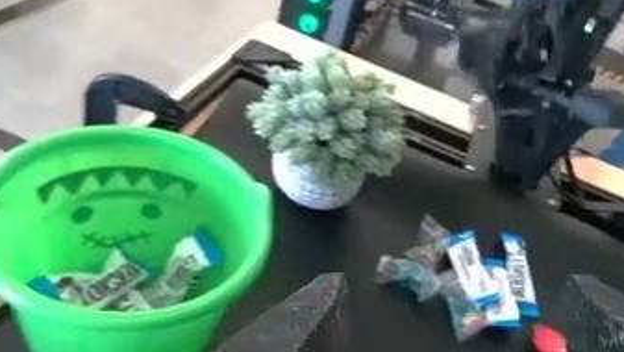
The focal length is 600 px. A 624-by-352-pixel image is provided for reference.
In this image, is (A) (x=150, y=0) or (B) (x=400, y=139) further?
(A) (x=150, y=0)

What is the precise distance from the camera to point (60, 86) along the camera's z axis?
219.4cm

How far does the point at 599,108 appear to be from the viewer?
441 millimetres

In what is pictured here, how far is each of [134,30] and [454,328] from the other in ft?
7.63

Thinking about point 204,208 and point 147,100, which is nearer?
point 204,208

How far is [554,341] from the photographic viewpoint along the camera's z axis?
520 millimetres

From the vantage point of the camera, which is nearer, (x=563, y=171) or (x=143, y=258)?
(x=143, y=258)

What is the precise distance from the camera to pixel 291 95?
0.57m

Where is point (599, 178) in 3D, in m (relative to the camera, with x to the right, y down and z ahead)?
(0.399, 0.003, 0.785)

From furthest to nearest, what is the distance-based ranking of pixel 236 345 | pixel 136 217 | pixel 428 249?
pixel 428 249 > pixel 136 217 > pixel 236 345

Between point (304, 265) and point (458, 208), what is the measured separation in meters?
0.21

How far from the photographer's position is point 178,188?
45.9cm

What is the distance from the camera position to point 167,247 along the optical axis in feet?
1.56

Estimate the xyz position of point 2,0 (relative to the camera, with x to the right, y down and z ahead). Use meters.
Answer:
(-1.163, -0.665, 2.524)

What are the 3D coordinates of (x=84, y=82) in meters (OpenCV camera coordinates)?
(-0.773, -0.320, 2.235)

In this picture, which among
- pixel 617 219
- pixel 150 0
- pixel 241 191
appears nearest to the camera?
pixel 241 191

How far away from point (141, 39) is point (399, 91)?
1.91 metres

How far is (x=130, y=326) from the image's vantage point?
0.33m

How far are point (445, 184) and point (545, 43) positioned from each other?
10.75 inches

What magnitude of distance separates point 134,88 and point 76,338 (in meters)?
0.35

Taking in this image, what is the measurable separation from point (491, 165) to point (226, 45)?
208.9 centimetres

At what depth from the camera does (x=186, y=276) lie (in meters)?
0.45

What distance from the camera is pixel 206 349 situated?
18.36 inches
